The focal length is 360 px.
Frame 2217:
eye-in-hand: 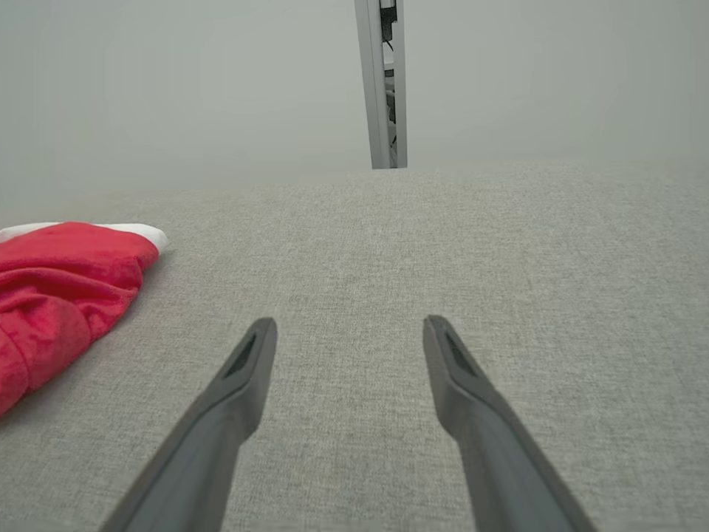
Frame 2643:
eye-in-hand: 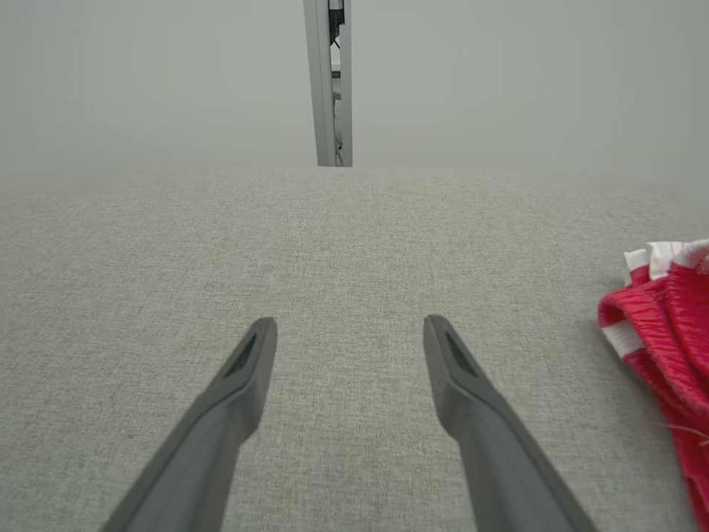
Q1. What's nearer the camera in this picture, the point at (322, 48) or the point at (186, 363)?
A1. point at (186, 363)

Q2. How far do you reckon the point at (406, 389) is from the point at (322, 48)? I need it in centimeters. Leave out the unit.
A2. 59.7

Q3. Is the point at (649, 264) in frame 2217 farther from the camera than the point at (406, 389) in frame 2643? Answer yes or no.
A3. yes

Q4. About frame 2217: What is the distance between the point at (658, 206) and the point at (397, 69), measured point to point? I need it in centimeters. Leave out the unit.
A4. 46.5

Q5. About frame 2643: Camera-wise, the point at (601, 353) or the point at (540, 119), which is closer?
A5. point at (601, 353)

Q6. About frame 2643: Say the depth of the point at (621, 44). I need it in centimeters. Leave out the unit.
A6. 55.5

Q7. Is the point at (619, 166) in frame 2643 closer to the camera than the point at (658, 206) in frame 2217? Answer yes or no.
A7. no

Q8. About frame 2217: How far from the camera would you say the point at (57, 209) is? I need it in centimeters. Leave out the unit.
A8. 41.7

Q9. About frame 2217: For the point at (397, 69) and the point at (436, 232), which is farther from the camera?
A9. point at (397, 69)

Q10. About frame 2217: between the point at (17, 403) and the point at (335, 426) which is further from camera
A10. point at (17, 403)

